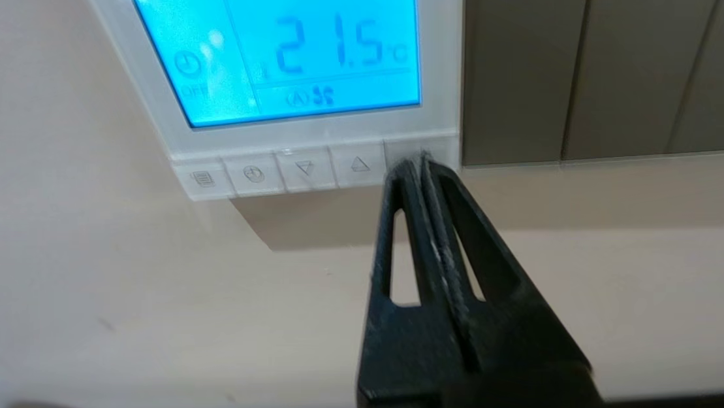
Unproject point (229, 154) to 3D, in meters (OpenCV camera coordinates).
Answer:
(-0.036, -0.013, 0.114)

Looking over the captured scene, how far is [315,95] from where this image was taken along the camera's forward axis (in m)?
0.102

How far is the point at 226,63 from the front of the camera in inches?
3.83

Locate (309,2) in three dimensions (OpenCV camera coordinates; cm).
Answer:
(-1.1, -4.3, 8.8)

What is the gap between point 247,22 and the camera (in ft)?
0.299

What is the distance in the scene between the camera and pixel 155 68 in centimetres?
9.8

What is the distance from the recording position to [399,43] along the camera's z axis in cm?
9.3

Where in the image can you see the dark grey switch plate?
[518,55]

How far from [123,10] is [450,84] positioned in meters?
0.075

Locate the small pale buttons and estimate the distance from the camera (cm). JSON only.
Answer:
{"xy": [309, 170], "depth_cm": 11.6}

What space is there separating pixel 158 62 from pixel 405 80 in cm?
5.8

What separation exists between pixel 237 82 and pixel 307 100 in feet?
0.056

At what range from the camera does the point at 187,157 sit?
114 millimetres

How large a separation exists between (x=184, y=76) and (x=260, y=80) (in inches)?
0.71

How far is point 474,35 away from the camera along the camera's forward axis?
0.308 feet

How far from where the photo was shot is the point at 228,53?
0.096 metres
